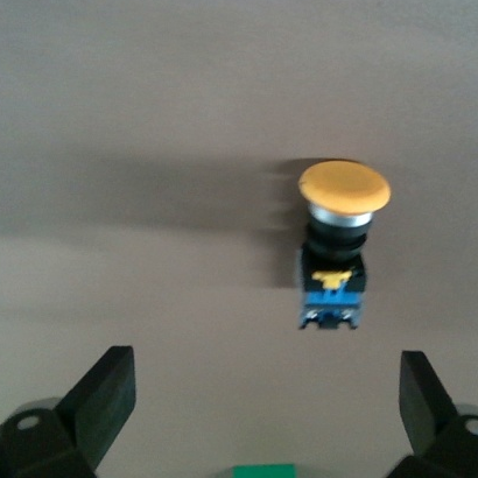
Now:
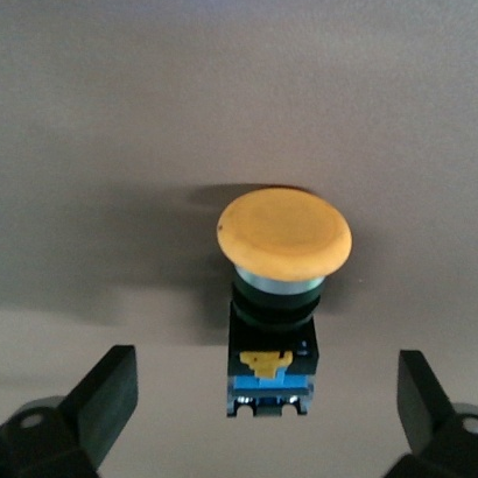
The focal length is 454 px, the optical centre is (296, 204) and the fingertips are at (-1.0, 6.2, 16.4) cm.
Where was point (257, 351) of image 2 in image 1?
[325, 270]
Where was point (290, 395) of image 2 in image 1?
[345, 311]
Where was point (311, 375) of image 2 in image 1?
[362, 293]
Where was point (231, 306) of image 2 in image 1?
[304, 245]
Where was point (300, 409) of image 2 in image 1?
[352, 324]
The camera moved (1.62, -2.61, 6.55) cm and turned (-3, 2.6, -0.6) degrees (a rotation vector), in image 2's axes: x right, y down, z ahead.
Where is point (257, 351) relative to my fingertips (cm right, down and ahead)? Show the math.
Match in image 1: (325, 270)
Lens distortion: small
Corrected for the turn = (325, 270) rotated by (3, -2.6, 0.6) degrees = (304, 246)
Shift in y = 246 - 351 = -105 px
Pixels from centre = 246 - 204 = 42 px
Depth = (focal length * move down - pixels from centre * move ahead) / shift = (454 * (-2.61) - 42 * 6.55) / (-105) = (-1184.94 - 275.1) / (-105) = -1460.04 / (-105) = 13.9 cm
Right of the camera = (x - centre x) * depth / focal length = (257 - 296) * 13.9 / 454 = -1.2 cm
Down from the camera = (y - centre y) * depth / focal length = (351 - 204) * 13.9 / 454 = 4.5 cm
Offset = (right, down, depth) - fingertips = (-1.2, 4.5, 13.9) - (-1.0, 6.2, 16.4) = (-0.2, -1.7, -2.5) cm
Would the fingertips close on that exact spot? no
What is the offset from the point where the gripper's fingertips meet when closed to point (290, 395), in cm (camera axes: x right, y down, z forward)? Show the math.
Match in image 1: (345, 311)
Lens distortion: small
Corrected for the turn = (345, 311) rotated by (3, -2.6, 0.6) degrees = (323, 286)
Shift in y = 286 - 395 = -109 px
Pixels from centre = 286 - 204 = 82 px
Depth = (focal length * move down - pixels from centre * move ahead) / shift = (454 * (-2.61) - 82 * 6.55) / (-109) = (-1184.94 - 537.1) / (-109) = -1722.04 / (-109) = 15.8 cm
Right of the camera = (x - centre x) * depth / focal length = (290 - 296) * 15.8 / 454 = -0.2 cm
Down from the camera = (y - centre y) * depth / focal length = (395 - 204) * 15.8 / 454 = 6.6 cm
Offset = (right, down, depth) - fingertips = (-0.2, 6.6, 15.8) - (-1.0, 6.2, 16.4) = (0.8, 0.4, -0.6) cm
Would the fingertips close on that exact spot? yes
